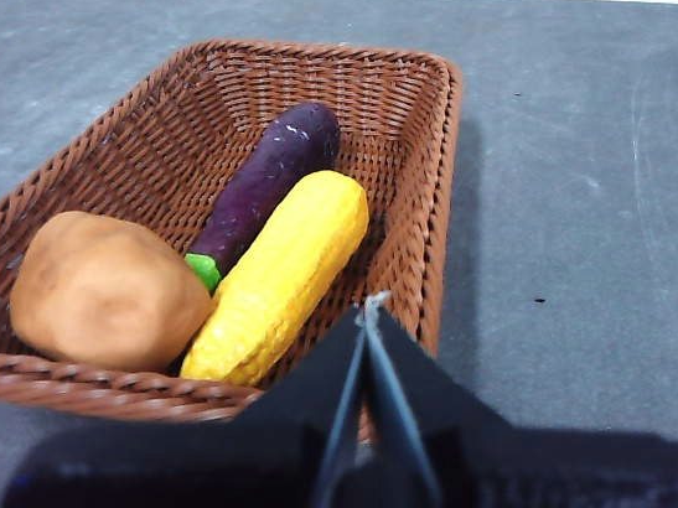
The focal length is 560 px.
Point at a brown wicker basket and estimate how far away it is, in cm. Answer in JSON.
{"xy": [153, 164], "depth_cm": 32.4}
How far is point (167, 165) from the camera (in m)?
0.336
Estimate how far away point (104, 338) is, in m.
0.185
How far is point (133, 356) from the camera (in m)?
0.187
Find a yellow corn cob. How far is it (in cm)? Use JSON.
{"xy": [268, 296], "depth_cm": 21.9}
